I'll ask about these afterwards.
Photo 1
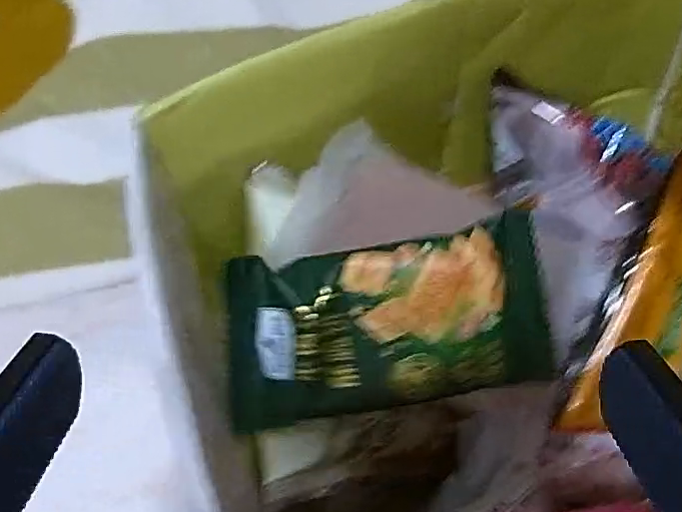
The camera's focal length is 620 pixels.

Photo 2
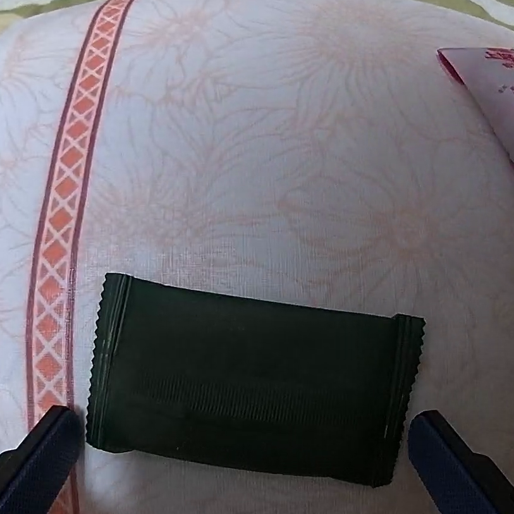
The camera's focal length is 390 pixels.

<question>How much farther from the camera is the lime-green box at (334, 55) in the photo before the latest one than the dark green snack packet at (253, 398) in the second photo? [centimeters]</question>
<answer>10.5 cm</answer>
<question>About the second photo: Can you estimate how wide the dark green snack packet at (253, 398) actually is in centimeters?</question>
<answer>~5.1 cm</answer>
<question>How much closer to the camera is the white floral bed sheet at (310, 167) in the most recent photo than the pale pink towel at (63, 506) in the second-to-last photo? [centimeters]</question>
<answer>10.8 cm</answer>
